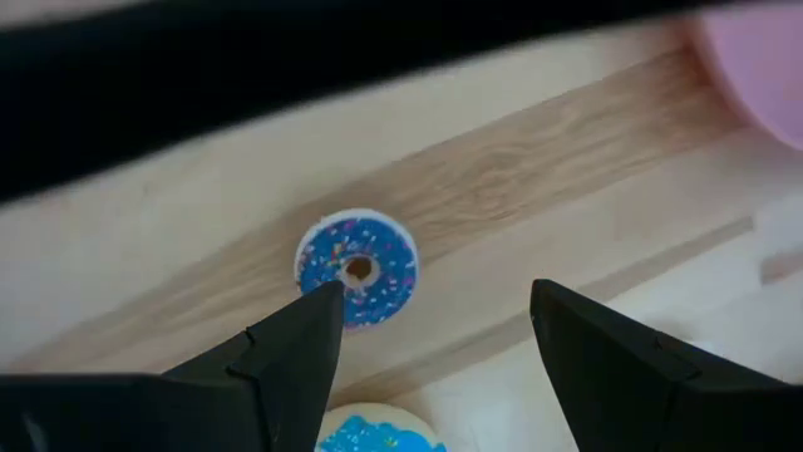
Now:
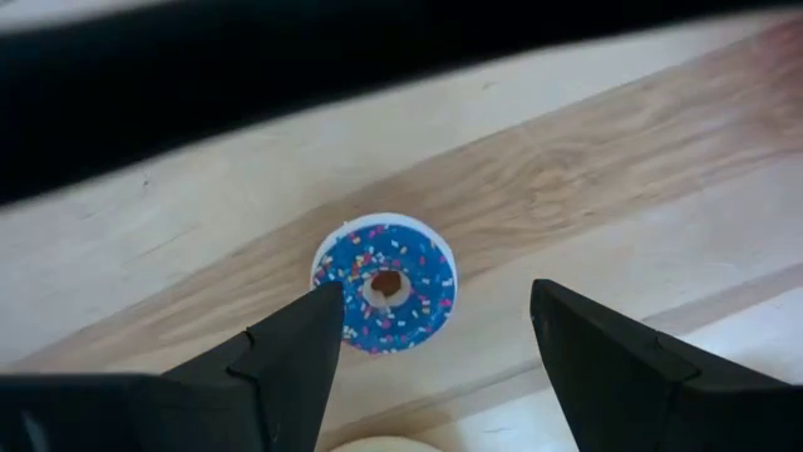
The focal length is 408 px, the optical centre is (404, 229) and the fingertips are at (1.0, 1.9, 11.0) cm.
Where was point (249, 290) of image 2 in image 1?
[241, 278]
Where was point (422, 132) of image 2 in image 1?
[385, 140]
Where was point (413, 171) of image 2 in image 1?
[379, 172]
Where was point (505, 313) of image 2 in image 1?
[459, 289]
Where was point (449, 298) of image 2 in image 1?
[412, 277]
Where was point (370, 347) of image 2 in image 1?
[348, 321]
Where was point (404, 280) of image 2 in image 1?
[374, 264]
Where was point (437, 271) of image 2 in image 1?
[402, 255]
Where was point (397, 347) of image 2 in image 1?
[370, 320]
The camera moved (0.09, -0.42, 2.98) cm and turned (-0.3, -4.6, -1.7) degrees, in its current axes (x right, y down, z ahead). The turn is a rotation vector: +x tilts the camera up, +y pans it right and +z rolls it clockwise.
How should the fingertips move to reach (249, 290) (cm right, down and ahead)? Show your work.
In image 1: (241, 278)
Lens distortion: small
Corrected for the turn = (241, 278) rotated by (0.3, 4.6, 1.7) degrees = (277, 270)
Shift in x = 277 - 249 = 28 px
Pixels from centre = 277 - 404 = -127 px
Depth = (focal length * move right - pixels from centre * move ahead) / shift = (408 * 0.09 - (-127) * 2.98) / 28 = (36.72 - (-378.46)) / 28 = 415.18 / 28 = 14.8 cm
Right of the camera = (x - centre x) * depth / focal length = (249 - 404) * 14.8 / 408 = -5.6 cm
Down from the camera = (y - centre y) * depth / focal length = (290 - 229) * 14.8 / 408 = 2.2 cm
Offset = (right, down, depth) - fingertips = (-5.6, 2.2, 14.8) - (1.0, 1.9, 11.0) = (-6.6, 0.3, 3.8) cm
Between the fingers? no
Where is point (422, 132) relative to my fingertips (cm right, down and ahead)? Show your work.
In image 1: (385, 140)
Lens distortion: small
Corrected for the turn = (385, 140) rotated by (0.3, 4.6, 1.7) degrees = (420, 138)
Shift in y = 138 - 132 = 6 px, too small to triangulate
Depth: about 14.0 cm
Right of the camera = (x - centre x) * depth / focal length = (422 - 404) * 14.0 / 408 = 0.6 cm
Down from the camera = (y - centre y) * depth / focal length = (132 - 229) * 14.0 / 408 = -3.3 cm
Offset = (right, down, depth) - fingertips = (0.6, -3.3, 14.0) - (1.0, 1.9, 11.0) = (-0.4, -5.2, 3.0) cm
Between the fingers? no
